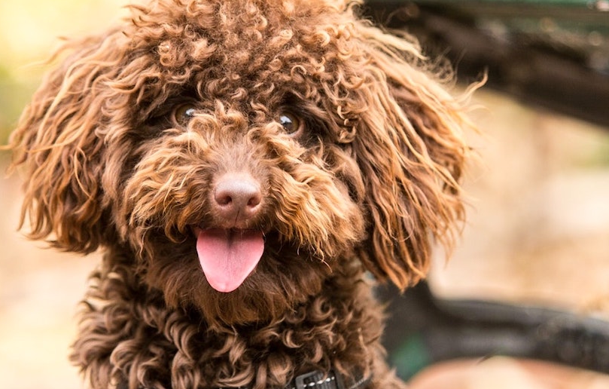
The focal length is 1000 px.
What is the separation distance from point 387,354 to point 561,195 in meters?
5.10

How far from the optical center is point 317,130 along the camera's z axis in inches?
96.0

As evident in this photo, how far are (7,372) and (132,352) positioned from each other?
3338mm

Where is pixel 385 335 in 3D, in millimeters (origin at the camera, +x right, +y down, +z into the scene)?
(280, 484, 3468)

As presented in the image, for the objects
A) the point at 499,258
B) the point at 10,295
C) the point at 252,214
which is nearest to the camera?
the point at 252,214

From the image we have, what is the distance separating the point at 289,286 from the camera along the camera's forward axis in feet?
7.65

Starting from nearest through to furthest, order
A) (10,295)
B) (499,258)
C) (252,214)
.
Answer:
1. (252,214)
2. (10,295)
3. (499,258)

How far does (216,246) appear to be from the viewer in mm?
2241

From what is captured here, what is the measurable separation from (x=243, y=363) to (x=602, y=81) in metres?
2.14

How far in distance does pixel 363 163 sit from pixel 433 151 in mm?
228

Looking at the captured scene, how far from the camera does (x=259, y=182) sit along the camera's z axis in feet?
7.14

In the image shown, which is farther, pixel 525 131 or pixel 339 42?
pixel 525 131

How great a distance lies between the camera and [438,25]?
319 cm

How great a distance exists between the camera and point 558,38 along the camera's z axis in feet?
11.4

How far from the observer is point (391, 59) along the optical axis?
8.63 ft

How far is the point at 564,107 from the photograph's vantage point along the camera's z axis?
4.01 metres

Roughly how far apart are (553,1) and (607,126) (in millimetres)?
1695

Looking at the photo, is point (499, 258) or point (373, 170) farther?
point (499, 258)

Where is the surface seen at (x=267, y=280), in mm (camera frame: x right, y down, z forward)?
(-84, 195, 2290)

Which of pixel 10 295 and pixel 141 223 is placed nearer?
pixel 141 223

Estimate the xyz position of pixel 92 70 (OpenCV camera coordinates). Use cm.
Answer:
(-54, -31, 253)

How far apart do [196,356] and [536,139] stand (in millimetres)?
6388

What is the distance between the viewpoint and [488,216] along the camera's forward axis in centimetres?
818
